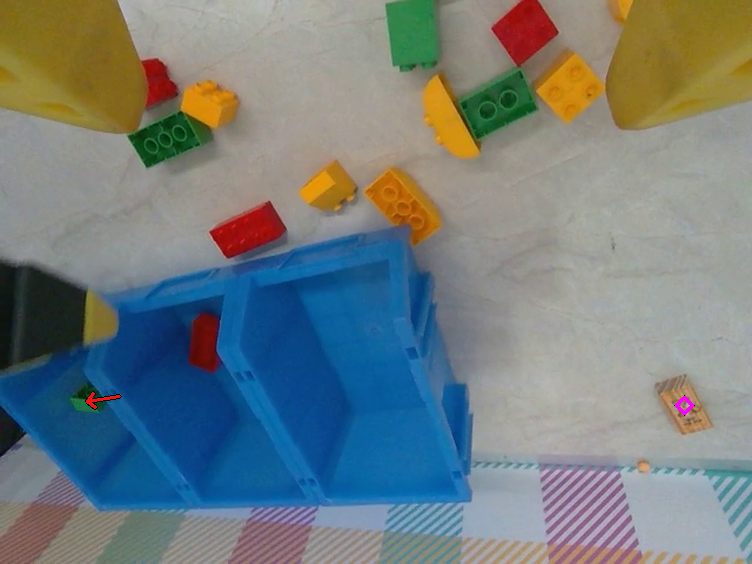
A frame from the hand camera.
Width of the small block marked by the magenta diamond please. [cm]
3.0 cm or so.
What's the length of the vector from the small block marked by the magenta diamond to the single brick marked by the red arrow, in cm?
The distance is about 62.8 cm.
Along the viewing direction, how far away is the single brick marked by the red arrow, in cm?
Close to 52.3 cm.
